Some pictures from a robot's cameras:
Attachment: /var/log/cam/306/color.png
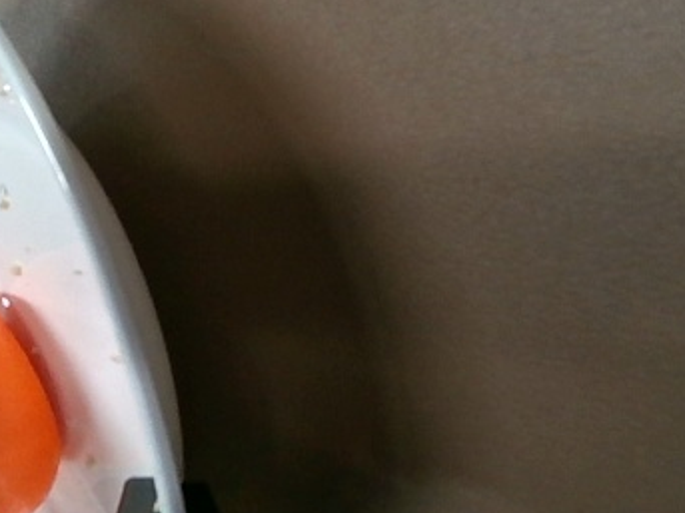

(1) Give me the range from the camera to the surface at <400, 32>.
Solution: ~12.6 cm
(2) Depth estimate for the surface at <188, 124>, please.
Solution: ~16.3 cm
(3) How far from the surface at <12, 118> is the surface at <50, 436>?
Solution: ~8.5 cm
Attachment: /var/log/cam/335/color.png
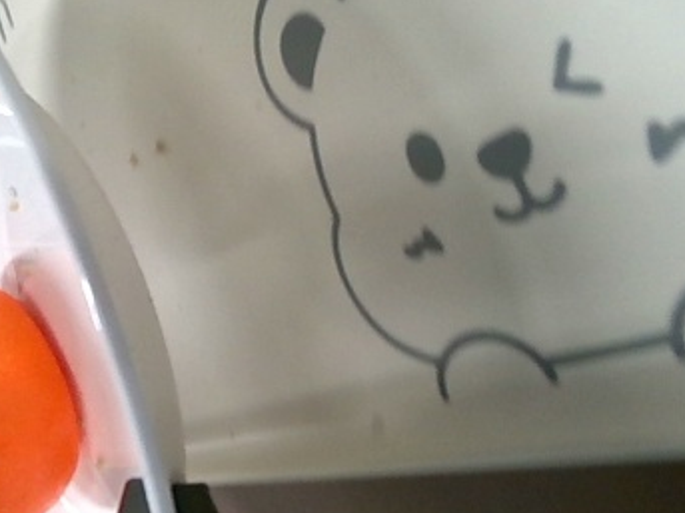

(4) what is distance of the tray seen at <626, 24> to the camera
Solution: ~12.0 cm
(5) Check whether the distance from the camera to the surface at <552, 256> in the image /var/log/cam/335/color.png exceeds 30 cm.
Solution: no
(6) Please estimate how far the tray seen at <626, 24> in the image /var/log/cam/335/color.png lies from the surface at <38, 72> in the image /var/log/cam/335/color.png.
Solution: ~21.7 cm
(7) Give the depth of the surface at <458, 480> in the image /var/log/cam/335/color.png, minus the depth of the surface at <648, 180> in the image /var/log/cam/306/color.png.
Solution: 8.0 cm
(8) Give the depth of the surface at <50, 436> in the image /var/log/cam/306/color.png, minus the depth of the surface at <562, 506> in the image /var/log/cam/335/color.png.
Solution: 3.3 cm
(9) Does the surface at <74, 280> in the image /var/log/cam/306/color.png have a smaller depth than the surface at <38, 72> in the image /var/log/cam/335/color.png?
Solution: yes
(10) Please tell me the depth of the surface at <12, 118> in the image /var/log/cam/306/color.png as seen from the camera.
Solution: ~19.1 cm
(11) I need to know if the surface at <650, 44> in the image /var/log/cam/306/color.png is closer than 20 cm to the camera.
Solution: yes
